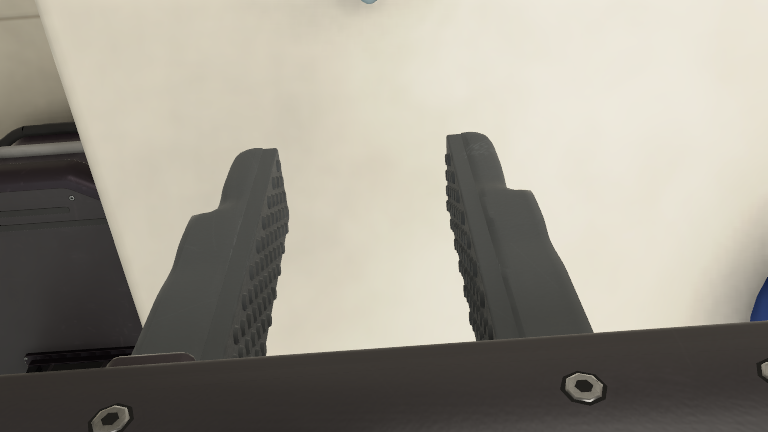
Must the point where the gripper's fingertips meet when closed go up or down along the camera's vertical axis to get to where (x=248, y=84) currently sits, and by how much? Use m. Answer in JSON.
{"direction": "up", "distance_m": 0.050}

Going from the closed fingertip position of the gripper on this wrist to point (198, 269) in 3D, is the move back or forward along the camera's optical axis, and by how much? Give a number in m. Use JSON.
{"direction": "back", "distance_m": 0.047}

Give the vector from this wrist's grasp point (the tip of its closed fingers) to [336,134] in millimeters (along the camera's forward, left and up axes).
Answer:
(154, 18, 29)

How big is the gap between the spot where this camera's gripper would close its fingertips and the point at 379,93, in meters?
0.15

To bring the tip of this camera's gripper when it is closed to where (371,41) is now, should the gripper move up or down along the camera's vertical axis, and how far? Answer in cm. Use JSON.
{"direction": "up", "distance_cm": 6.8}

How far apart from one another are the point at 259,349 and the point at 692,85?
0.27 meters

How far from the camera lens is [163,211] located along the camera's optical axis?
33.7 cm

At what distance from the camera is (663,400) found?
0.224 ft

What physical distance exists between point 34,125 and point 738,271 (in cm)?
99.7

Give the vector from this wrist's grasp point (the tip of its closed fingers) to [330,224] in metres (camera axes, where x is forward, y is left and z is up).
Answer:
(0.180, 0.023, -0.014)

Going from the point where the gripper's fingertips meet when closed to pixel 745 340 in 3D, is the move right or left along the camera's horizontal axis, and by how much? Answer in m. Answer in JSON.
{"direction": "right", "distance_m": 0.045}

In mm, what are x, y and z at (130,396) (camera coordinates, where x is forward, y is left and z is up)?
(74, 28, -20)

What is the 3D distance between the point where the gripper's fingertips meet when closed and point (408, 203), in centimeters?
17.5

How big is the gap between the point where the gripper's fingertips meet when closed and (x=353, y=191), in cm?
17.1

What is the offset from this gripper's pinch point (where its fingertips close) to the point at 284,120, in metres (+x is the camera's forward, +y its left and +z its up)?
(0.150, 0.042, 0.035)

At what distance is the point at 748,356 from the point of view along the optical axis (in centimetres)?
7.3

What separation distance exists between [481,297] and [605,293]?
285 mm

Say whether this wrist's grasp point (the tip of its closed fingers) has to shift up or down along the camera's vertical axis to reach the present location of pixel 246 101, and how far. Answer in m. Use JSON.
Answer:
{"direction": "up", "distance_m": 0.043}

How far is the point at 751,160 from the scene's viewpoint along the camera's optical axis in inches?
12.96

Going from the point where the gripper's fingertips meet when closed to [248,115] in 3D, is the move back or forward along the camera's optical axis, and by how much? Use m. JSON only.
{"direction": "forward", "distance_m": 0.148}
